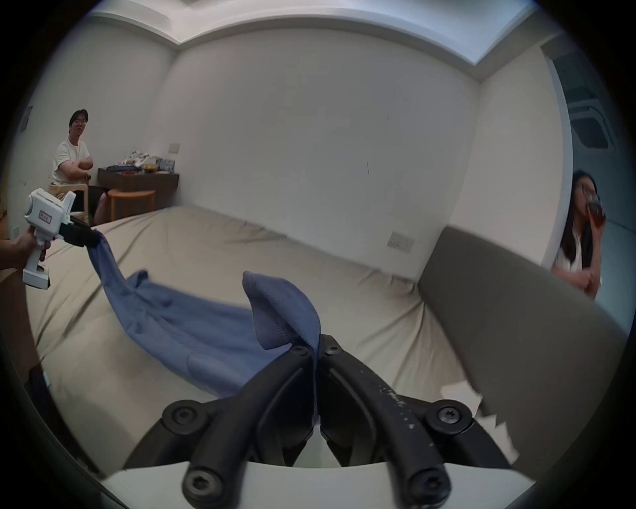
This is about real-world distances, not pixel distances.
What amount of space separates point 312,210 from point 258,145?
644mm

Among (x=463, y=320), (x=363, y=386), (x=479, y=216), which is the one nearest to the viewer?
(x=363, y=386)

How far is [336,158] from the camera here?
1.138 metres

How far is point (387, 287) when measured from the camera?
1.078m

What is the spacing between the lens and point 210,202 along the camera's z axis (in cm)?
138.7

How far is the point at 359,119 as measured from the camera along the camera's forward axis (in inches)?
40.38

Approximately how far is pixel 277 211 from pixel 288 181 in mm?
225

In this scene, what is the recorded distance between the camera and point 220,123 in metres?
1.160

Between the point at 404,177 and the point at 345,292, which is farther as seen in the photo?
the point at 404,177

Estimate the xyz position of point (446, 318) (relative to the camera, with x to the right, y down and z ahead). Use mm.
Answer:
(645, 318, 770)

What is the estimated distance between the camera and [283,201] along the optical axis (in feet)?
4.221

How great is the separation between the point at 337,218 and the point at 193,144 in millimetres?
1456

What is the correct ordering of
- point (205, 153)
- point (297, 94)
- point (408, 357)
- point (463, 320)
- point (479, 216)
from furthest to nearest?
1. point (205, 153)
2. point (297, 94)
3. point (479, 216)
4. point (463, 320)
5. point (408, 357)

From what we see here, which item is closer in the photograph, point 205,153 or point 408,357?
point 408,357

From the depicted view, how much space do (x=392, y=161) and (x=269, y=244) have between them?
961 mm

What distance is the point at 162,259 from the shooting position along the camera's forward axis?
0.607 m

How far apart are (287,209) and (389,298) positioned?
2.920 feet

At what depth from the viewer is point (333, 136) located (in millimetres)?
1092

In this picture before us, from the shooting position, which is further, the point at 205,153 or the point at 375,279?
the point at 205,153

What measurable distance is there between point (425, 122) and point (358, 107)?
0.477 meters

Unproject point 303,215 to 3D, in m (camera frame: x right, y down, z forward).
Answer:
(-0.100, -0.276, 1.291)

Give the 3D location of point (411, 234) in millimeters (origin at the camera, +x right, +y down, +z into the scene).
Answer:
(647, -146, 1198)

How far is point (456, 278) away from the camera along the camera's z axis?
79.8 centimetres
